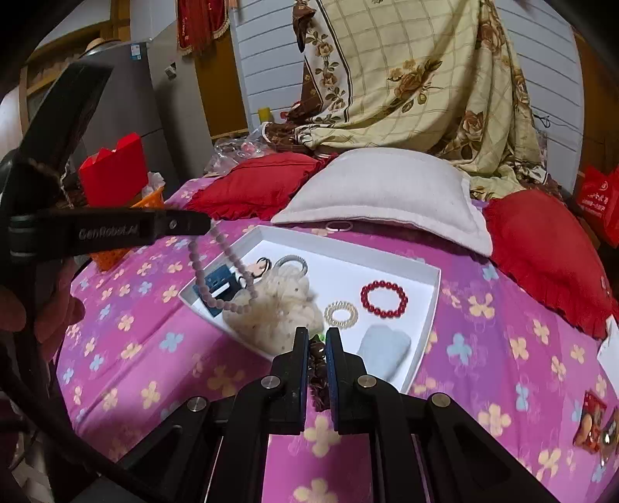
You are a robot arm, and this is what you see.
(1) The point at (133, 241) from the point at (228, 331), distance?
[A] 37.6 in
[B] 81.3 in
[C] 17.4 in
[D] 8.1 in
Solution: D
(2) Which is farther away in this picture, the point at (228, 331) or the grey pillow at (386, 193)?
[A] the point at (228, 331)
[B] the grey pillow at (386, 193)
Solution: B
(3) Compare the depth of the point at (198, 345) and the point at (454, 183). Which is farther?
[A] the point at (198, 345)
[B] the point at (454, 183)
Solution: B
(4) the cream scrunchie at (278, 309) further than 20 in from cam
[A] Yes
[B] No
Solution: B
